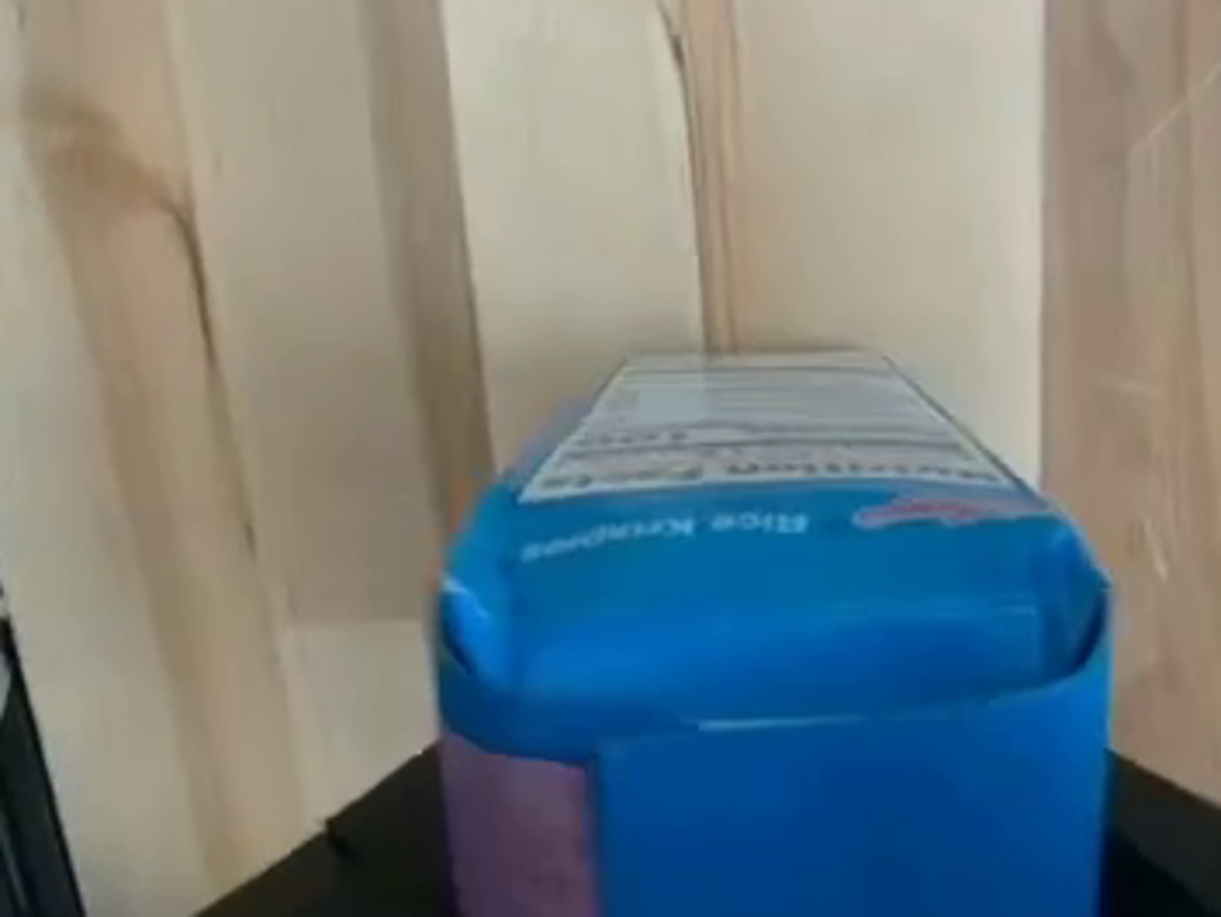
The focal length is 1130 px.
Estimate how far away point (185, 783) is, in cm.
21.0
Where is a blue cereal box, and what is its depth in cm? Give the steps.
Location: (773, 828)
Endpoints: (444, 759), (1108, 759)
Apparent size = 1108 − 444 = 664 px
Physical size ≈ 3.8 cm
Distance = focal length × physical size ÷ apparent size = 1130 × 3.8 ÷ 664 = 6.5 cm
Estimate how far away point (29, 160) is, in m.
0.180
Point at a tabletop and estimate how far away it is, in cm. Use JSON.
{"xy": [852, 164], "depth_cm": 17.2}
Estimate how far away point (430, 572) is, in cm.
19.3
